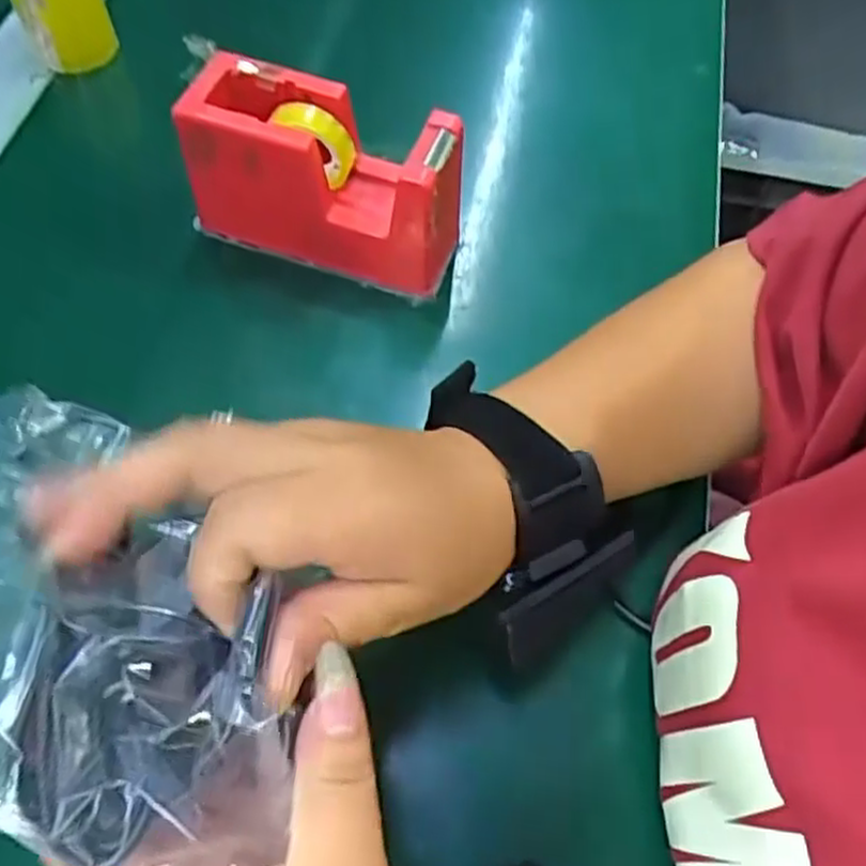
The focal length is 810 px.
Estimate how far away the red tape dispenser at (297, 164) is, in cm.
39.5
